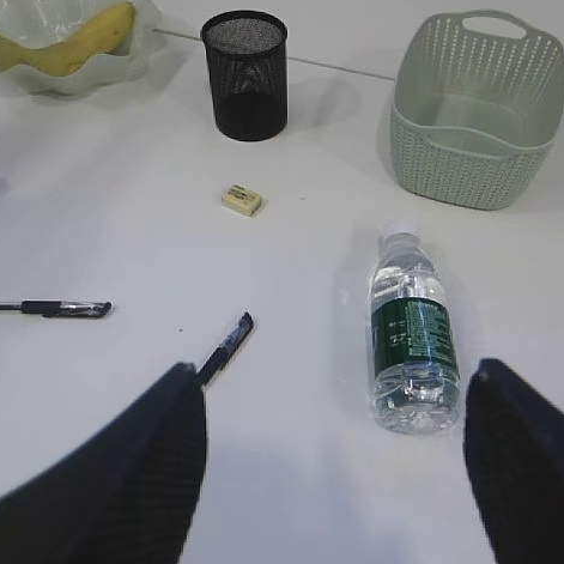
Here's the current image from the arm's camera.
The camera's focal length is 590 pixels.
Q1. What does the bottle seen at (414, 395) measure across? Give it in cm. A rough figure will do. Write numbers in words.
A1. six centimetres

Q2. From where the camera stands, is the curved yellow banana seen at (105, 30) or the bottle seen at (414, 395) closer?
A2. the bottle

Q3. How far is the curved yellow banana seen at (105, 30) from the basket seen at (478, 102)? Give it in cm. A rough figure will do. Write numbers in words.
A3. forty-four centimetres

